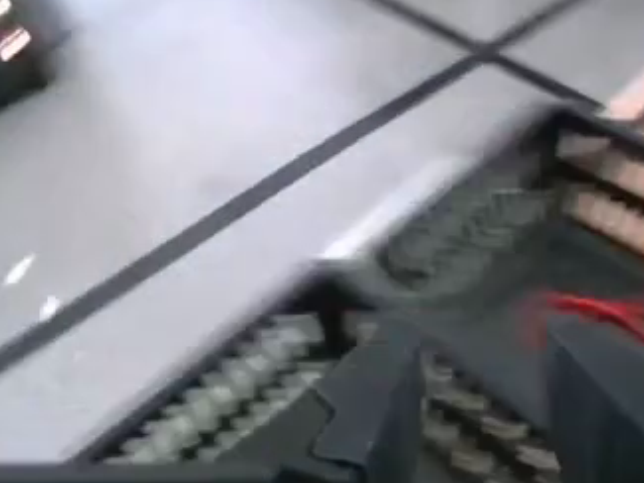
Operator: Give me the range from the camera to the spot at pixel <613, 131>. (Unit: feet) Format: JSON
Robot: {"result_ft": 0.7}
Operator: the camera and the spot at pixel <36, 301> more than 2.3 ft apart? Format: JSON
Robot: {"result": true}
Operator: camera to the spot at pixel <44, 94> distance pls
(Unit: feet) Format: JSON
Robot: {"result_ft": 7.5}
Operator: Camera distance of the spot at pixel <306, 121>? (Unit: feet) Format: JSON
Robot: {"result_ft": 6.4}
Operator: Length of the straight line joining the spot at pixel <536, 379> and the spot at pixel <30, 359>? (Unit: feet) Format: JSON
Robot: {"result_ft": 5.0}
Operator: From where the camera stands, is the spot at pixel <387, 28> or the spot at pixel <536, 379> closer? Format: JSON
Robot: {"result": "spot at pixel <536, 379>"}
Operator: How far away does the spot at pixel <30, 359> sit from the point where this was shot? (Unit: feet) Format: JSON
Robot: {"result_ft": 5.1}
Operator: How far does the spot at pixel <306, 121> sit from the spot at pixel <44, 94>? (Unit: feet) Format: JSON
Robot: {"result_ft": 3.1}
